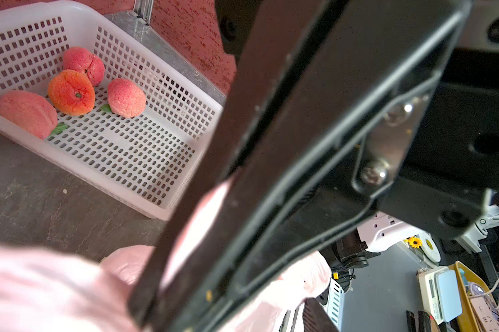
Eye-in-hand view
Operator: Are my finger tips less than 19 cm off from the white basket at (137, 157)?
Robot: no
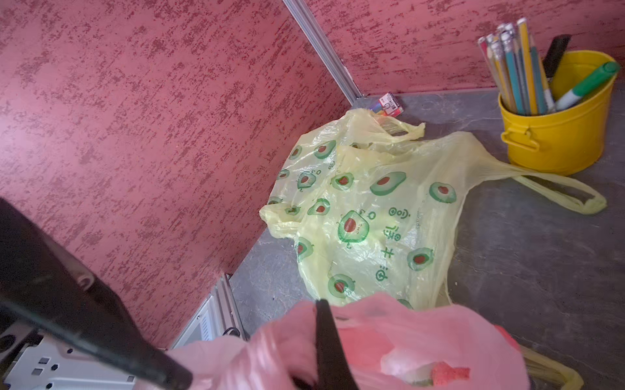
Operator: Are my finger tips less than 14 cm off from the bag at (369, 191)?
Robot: no
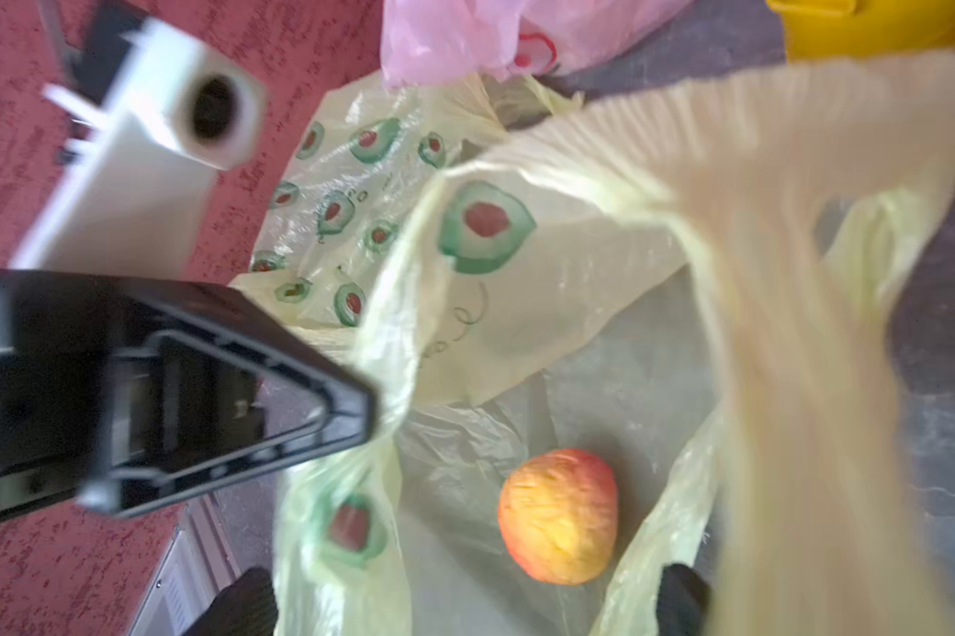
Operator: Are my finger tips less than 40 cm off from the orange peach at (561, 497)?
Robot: yes
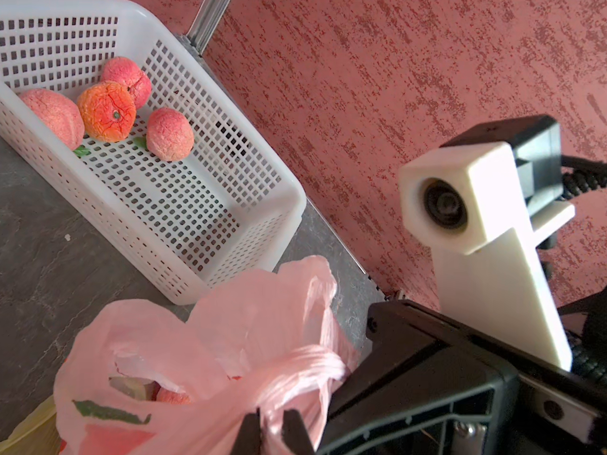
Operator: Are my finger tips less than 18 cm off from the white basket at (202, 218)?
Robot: no
